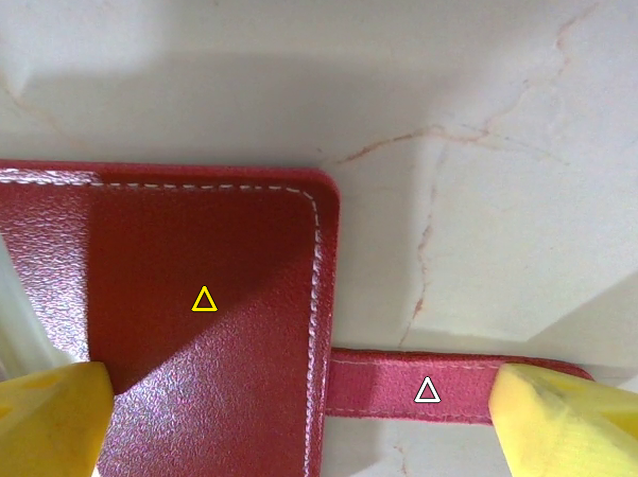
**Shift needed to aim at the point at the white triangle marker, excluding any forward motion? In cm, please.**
right: 2.8cm, down: 0.1cm

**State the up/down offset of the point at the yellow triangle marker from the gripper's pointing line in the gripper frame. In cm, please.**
up: 2.6cm

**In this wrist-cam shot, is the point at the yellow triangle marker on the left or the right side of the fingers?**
left

